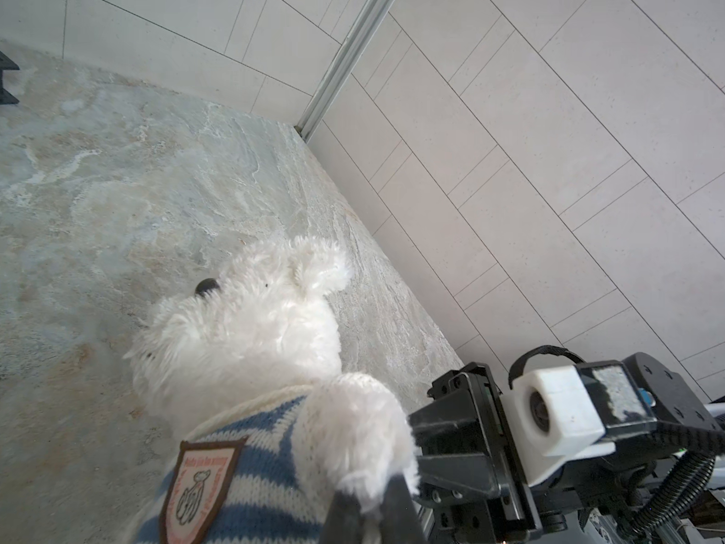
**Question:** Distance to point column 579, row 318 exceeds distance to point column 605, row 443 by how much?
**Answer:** Approximately 17.9 inches.

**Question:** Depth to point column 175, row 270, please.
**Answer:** The depth is 13.8 inches.

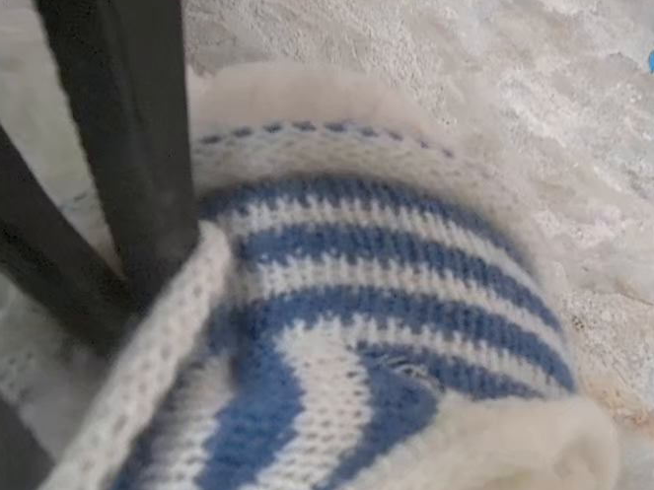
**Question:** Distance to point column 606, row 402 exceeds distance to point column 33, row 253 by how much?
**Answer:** Approximately 6.2 inches.

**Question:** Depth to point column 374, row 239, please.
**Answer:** The depth is 4.0 inches.

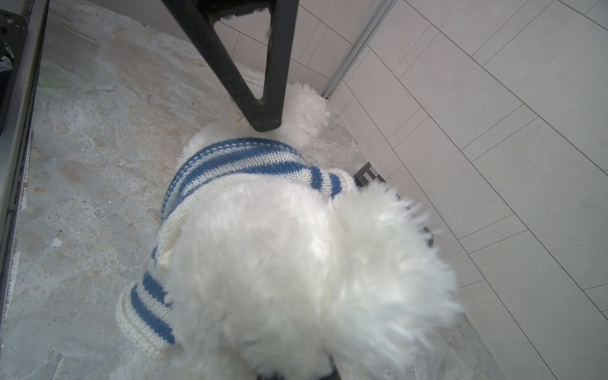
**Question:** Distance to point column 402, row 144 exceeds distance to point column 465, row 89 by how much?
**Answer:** Approximately 4.6 inches.

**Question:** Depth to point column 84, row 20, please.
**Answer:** The depth is 14.3 inches.

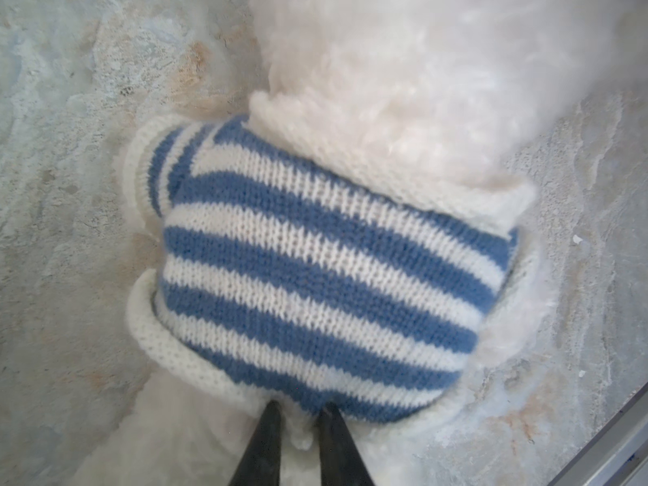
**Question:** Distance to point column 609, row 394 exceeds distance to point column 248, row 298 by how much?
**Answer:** Approximately 4.8 inches.

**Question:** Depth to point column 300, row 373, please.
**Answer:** The depth is 3.1 inches.

